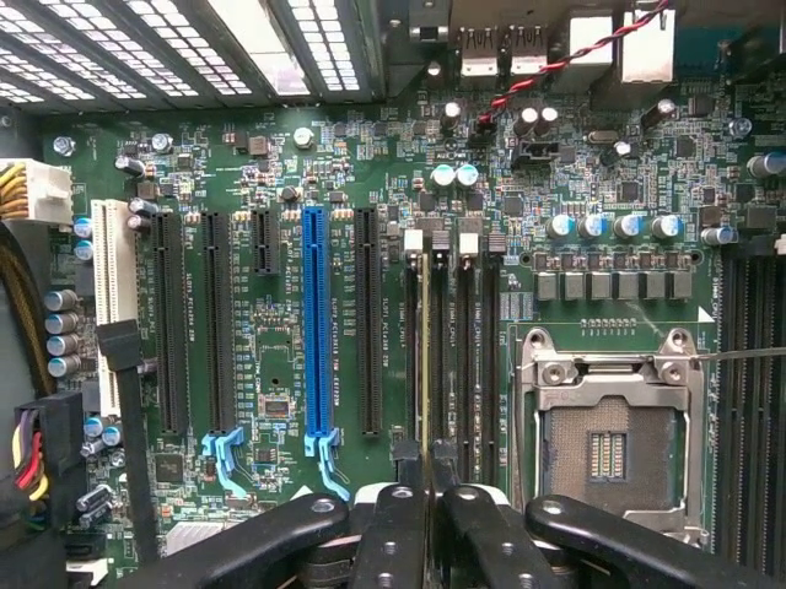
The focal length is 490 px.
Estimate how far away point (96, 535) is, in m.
0.21
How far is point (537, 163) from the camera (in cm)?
18.9
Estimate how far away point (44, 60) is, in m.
0.15
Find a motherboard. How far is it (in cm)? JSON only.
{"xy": [348, 281], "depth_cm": 19.8}
